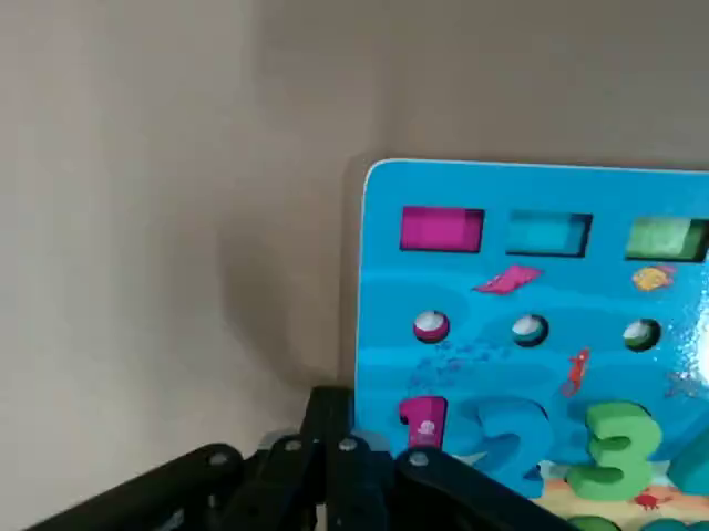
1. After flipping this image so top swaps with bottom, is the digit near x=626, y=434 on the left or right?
right
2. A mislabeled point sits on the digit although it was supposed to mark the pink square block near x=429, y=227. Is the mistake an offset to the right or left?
right
